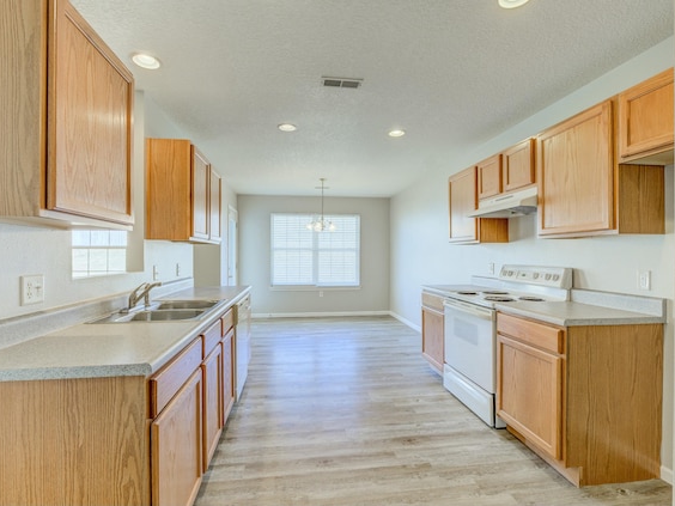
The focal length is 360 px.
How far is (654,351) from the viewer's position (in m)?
2.04

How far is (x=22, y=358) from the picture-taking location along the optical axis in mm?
1193

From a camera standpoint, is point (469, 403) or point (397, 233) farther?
point (397, 233)

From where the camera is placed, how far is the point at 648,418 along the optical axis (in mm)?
2029

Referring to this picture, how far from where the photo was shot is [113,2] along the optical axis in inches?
65.8

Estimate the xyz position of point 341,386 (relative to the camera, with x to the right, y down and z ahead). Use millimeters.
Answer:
(39, 1303, 3456)

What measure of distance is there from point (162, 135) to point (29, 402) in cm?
240

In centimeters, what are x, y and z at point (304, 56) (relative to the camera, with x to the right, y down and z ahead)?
(-20, -118, 214)

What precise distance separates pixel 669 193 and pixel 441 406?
2177mm

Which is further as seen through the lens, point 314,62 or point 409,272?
point 409,272

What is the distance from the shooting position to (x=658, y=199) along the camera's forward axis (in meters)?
2.06

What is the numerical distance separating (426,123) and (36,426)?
3.27 m

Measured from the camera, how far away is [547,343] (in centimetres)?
209

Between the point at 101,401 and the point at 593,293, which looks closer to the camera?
the point at 101,401

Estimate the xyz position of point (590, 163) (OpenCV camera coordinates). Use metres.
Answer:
(1.55, -0.55, 2.20)

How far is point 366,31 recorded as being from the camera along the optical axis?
6.24ft

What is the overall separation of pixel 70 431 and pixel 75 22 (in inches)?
54.9

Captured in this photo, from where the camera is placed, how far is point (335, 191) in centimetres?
684

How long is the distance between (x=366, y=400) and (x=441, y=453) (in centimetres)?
93

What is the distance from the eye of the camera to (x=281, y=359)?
14.2 feet

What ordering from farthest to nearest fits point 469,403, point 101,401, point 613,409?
point 469,403 > point 613,409 > point 101,401

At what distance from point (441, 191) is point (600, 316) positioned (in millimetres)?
3153

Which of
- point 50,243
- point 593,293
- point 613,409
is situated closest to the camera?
point 50,243
